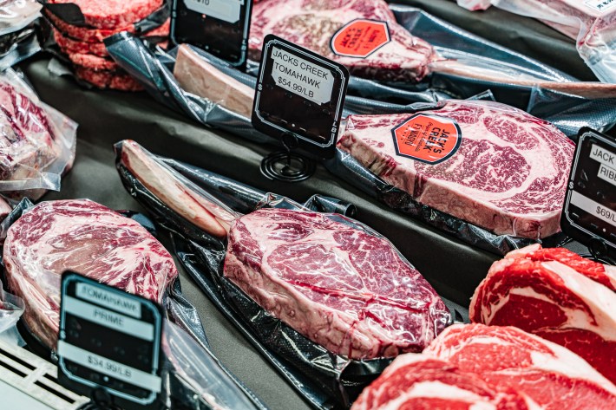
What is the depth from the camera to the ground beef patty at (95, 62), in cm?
278.3
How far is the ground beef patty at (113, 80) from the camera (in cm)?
286.1
